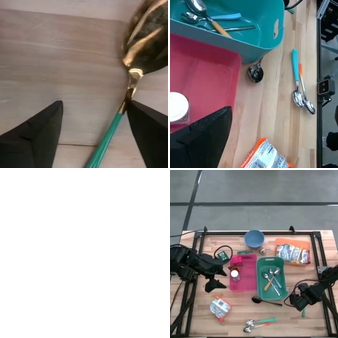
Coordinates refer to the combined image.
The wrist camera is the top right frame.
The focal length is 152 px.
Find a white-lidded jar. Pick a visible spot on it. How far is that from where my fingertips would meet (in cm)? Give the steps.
Where the fingertips would meet: pixel (284, 112), depth ≈ 11.0 cm
White-lidded jar: pixel (171, 107), depth ≈ 21.8 cm
Ahead = object depth - fingertip depth = 21.8 - 11.0 = 10.8 cm
Right of the fingertips ≈ -15.4 cm
Down from the fingertips ≈ 1.3 cm
Distance = sqrt(ahead^2 + right^2 + down^2) = sqrt(10.8^2 + (-15.4)^2 + 1.3^2) = 18.9 cm
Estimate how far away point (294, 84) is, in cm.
46.6
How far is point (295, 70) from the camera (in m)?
0.475
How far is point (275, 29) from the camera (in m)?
0.388
